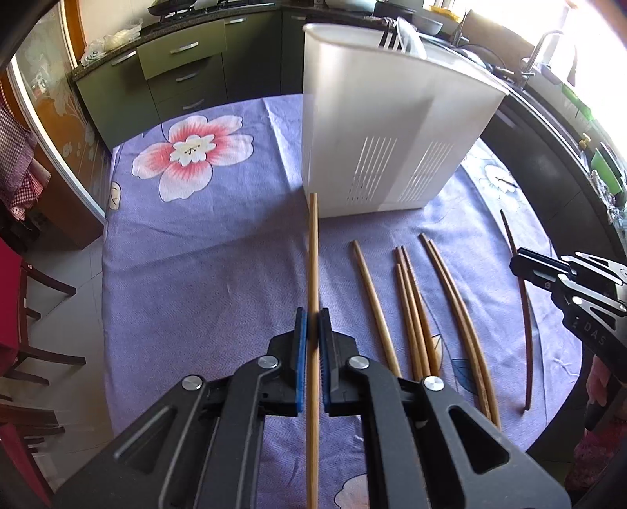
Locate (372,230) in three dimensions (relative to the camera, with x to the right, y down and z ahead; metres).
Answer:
(0.056, -0.025, 0.218)

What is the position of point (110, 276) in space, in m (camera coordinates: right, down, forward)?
(-0.199, 0.019, 0.177)

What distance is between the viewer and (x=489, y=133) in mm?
508

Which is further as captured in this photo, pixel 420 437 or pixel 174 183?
pixel 174 183

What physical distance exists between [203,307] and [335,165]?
0.146 metres

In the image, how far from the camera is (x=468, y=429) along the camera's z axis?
0.148ft

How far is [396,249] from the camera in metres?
0.210

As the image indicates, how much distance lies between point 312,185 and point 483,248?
8.10 inches

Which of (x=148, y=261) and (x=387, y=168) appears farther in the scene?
(x=148, y=261)

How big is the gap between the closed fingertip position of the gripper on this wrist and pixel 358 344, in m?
0.065

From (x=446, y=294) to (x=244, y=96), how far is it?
171.8 centimetres

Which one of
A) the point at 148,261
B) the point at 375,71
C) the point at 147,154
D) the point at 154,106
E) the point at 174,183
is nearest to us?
the point at 375,71

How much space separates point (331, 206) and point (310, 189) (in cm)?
2.9

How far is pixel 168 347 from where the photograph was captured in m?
0.158

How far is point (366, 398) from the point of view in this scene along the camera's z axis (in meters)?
0.064

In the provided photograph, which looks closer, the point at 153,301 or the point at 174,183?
the point at 153,301

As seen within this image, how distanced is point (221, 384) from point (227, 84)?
66.10 inches

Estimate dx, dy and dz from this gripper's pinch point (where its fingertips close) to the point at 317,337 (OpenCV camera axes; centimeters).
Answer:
(0.3, 0.3, -2.1)

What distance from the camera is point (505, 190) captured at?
0.909 feet

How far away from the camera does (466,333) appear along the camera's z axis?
0.178m

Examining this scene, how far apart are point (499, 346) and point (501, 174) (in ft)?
0.944

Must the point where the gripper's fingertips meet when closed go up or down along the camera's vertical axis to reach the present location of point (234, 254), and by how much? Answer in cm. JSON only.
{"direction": "up", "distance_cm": 3.7}

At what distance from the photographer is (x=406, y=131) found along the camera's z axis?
0.435 feet

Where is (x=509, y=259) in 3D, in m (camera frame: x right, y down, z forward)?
(0.241, 0.003, 0.220)

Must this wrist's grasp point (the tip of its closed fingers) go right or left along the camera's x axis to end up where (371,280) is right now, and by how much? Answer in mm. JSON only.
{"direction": "right", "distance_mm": 51}

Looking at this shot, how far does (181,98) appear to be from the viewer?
1080 mm

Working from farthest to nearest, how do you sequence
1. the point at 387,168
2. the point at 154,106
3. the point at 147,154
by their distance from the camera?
the point at 154,106, the point at 147,154, the point at 387,168
